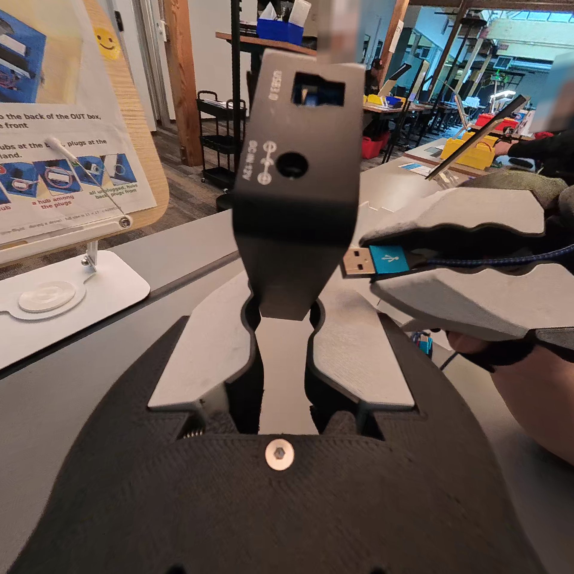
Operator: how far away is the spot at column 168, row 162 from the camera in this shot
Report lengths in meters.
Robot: Approx. 2.81 m.
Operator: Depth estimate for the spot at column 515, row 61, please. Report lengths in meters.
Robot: Approx. 4.64 m.
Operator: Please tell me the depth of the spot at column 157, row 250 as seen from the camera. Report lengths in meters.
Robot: Approx. 0.48 m.
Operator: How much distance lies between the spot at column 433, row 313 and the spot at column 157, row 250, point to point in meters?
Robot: Approx. 0.50 m.
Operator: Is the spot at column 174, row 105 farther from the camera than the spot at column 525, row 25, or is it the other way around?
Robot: The spot at column 525, row 25.
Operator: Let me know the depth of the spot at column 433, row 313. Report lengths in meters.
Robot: Approx. 0.09 m.
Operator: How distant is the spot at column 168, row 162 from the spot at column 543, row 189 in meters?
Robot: Approx. 3.38 m.
